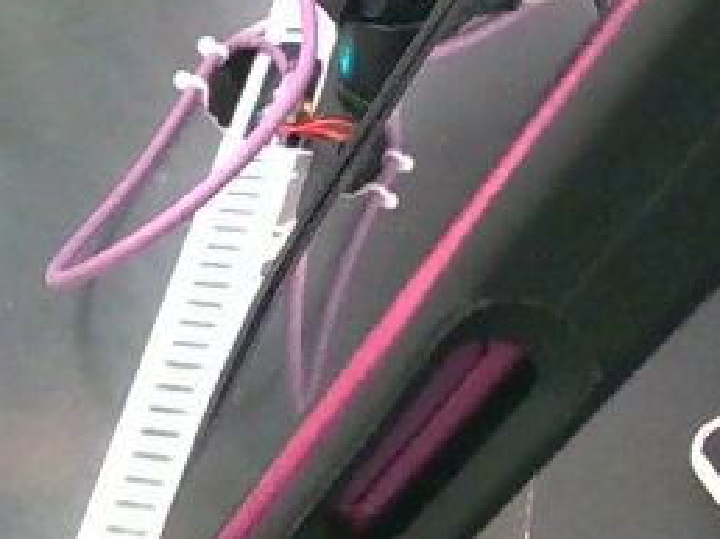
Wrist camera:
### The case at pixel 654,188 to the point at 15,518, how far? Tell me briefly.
approx 0.413 metres

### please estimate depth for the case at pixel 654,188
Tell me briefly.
Around 0.061 metres.

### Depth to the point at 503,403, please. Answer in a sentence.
The depth is 0.072 metres.

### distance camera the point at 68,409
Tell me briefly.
0.460 metres.

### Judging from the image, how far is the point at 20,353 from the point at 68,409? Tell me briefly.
Roughly 0.040 metres in a straight line.

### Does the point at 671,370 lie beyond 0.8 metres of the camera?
no

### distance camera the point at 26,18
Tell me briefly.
About 0.625 metres.

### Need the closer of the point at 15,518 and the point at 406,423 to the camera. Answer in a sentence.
The point at 406,423 is nearer.

